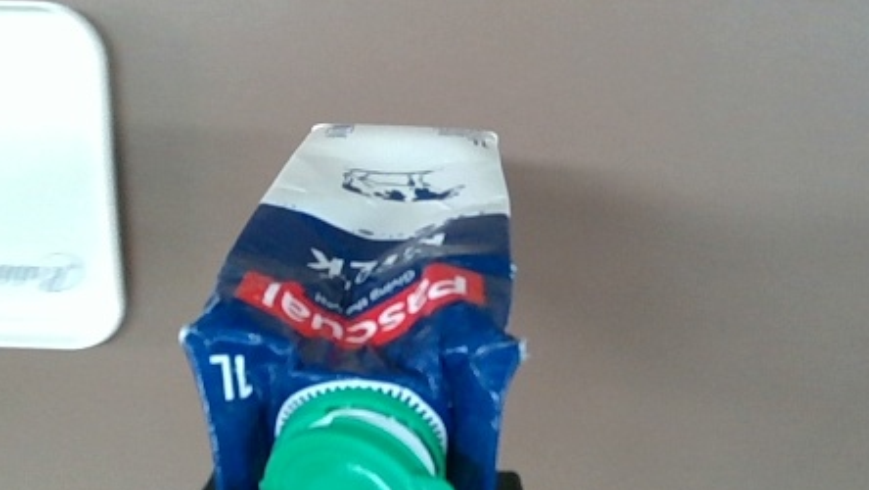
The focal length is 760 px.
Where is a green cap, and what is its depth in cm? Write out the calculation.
Location: (357, 489)
Edge pixels: (260, 483), (442, 473)
Apparent size = sqrt((442 - 260)^2 + (483 - 473)^2) = 182 px
Real size ≈ 2.8 cm
Distance from the camera = focal length * real size / apparent size = 760 * 2.8 / 182 = 11.7 cm
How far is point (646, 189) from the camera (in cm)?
47.8
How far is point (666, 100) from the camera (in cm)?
46.3
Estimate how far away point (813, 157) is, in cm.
47.2
